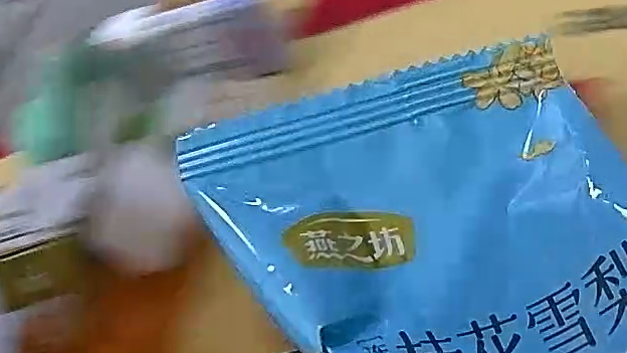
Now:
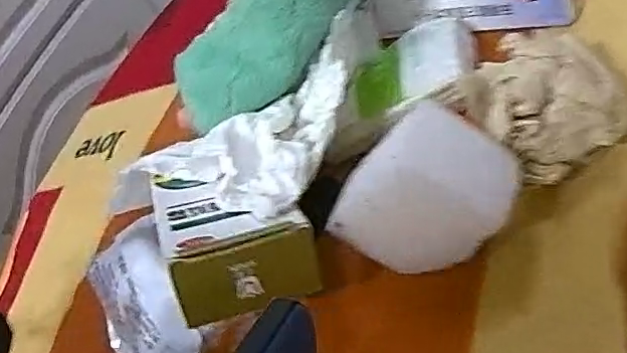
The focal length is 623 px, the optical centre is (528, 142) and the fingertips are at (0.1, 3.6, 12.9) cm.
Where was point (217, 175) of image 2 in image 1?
[23, 209]
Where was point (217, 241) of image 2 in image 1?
[8, 250]
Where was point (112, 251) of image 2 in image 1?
out of view
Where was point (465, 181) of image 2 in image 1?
[155, 198]
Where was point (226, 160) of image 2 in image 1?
[28, 197]
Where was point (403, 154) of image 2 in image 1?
[116, 183]
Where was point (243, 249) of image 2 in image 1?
[26, 255]
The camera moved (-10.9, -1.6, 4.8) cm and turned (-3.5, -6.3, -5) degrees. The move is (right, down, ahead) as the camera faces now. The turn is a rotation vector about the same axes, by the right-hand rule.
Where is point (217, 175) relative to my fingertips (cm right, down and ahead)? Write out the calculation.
Match in image 1: (23, 209)
Lens distortion: too large to triangulate
Estimated depth: about 21.8 cm
Right of the camera: about -12.0 cm
Down from the camera: about 1.3 cm
From the fingertips = (right, down, depth) - fingertips = (-12.0, 1.3, 21.8) - (0.1, 3.6, 12.9) = (-12.1, -2.3, 8.9) cm
Between the fingers? no
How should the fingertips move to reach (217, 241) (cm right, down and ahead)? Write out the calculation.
Match in image 1: (8, 250)
Lens distortion: too large to triangulate
Estimated depth: about 18.3 cm
Right of the camera: about -10.1 cm
Down from the camera: about 3.2 cm
From the fingertips = (right, down, depth) - fingertips = (-10.1, 3.2, 18.3) - (0.1, 3.6, 12.9) = (-10.2, -0.4, 5.4) cm
Between the fingers? no
